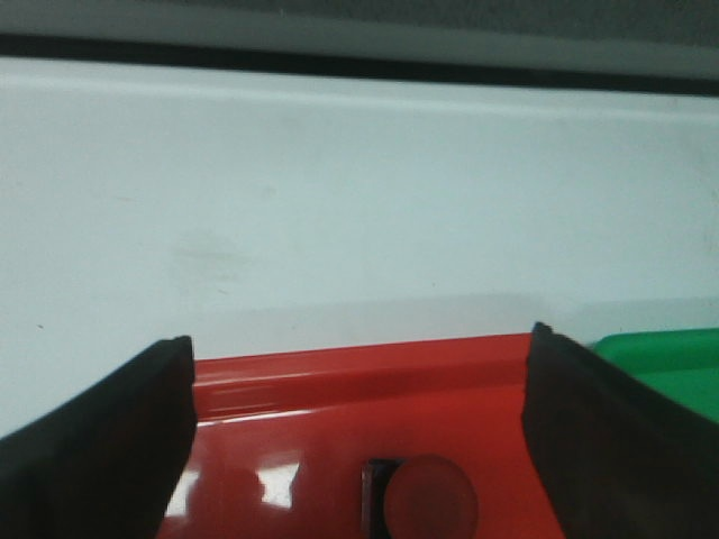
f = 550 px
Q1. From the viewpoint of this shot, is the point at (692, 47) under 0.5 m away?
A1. yes

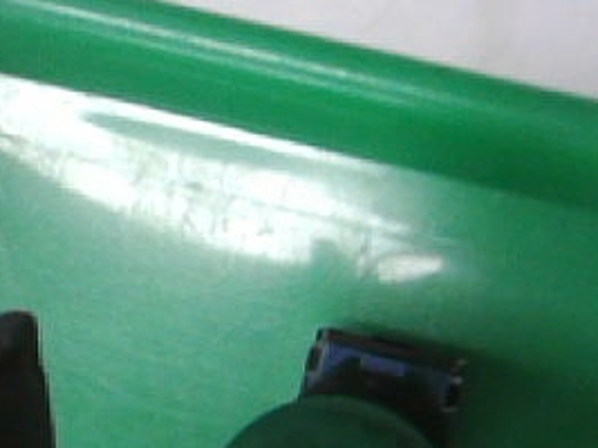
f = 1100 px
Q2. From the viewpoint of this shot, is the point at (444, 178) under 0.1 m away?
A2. no

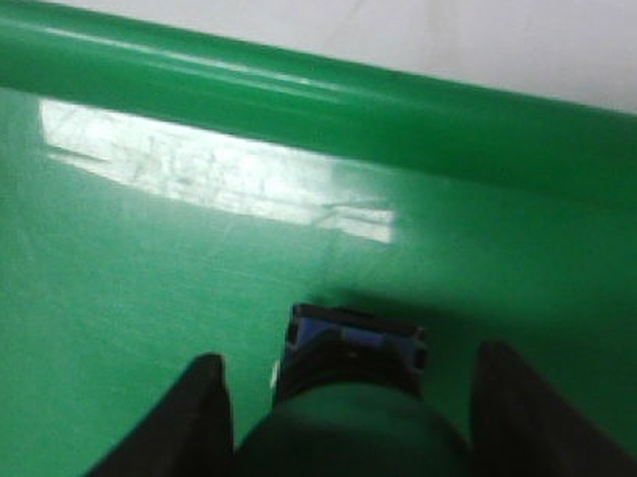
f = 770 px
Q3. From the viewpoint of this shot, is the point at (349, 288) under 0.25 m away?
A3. yes

